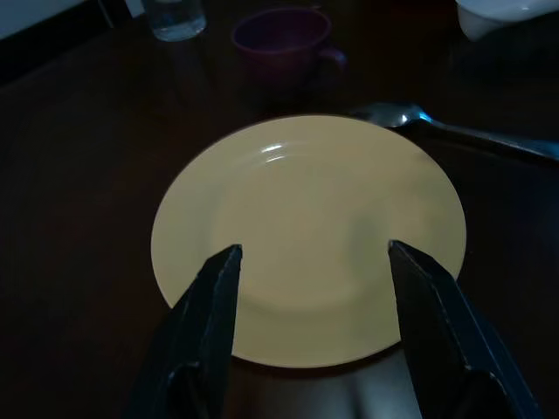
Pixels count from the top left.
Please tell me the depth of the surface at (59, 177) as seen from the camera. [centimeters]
about 32.0 centimeters
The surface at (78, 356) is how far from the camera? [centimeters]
about 20.5 centimeters
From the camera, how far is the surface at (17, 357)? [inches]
about 8.4 inches
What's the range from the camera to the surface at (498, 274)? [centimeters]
about 20.7 centimeters
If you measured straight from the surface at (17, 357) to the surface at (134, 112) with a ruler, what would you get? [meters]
about 0.253 meters
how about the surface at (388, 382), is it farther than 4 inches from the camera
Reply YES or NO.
YES
